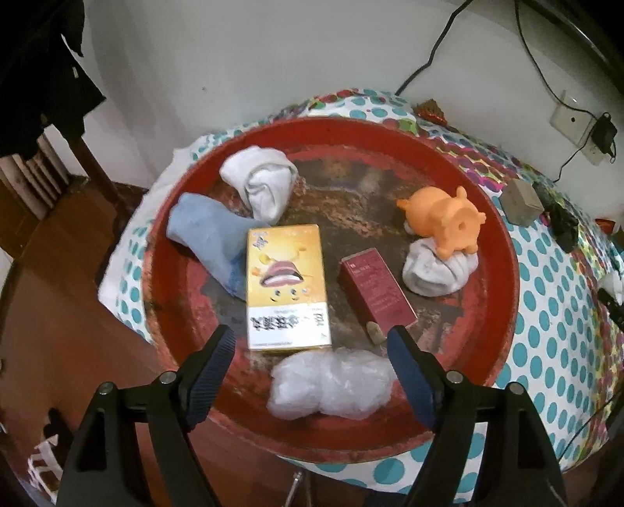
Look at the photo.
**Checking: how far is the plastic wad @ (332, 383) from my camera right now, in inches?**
4.7 inches from the camera.

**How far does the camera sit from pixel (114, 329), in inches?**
Around 30.4 inches.

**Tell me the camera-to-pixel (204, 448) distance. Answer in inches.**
Roughly 23.3 inches from the viewpoint.

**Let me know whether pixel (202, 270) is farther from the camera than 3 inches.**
Yep.

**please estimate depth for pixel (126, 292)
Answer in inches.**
Roughly 12.4 inches from the viewpoint.

